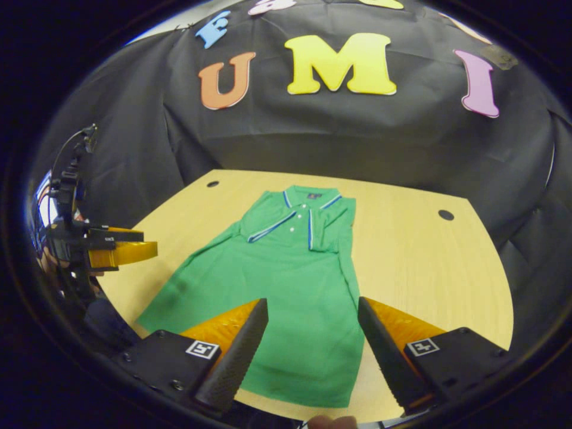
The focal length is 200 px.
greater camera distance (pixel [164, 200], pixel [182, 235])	Pixel [164, 200].
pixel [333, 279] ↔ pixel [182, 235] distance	40.9cm.
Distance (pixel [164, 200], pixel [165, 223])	42.5cm.
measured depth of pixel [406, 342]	6.2cm.
